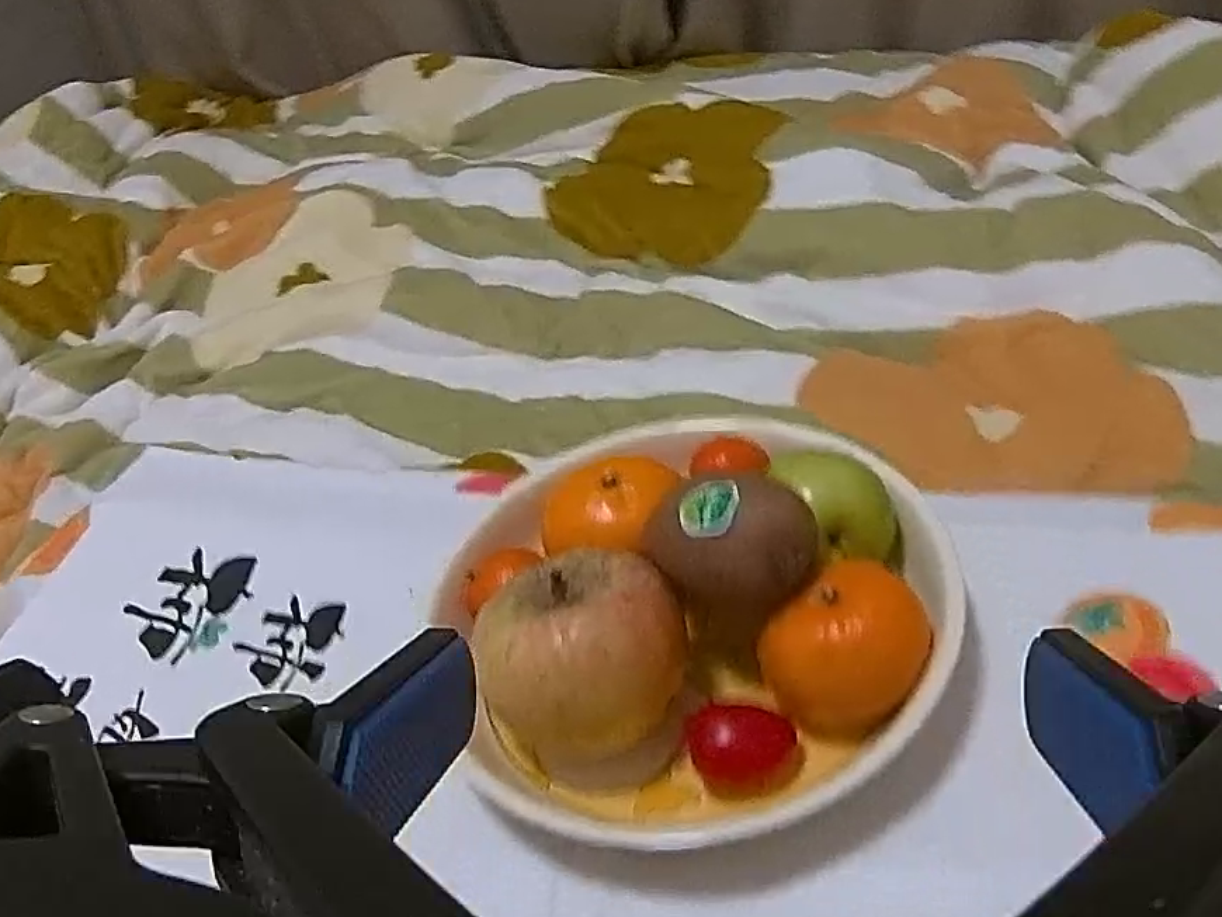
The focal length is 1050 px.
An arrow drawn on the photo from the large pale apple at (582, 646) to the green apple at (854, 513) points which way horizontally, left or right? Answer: Right.
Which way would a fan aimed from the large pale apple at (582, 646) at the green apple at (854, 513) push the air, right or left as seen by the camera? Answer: Right.
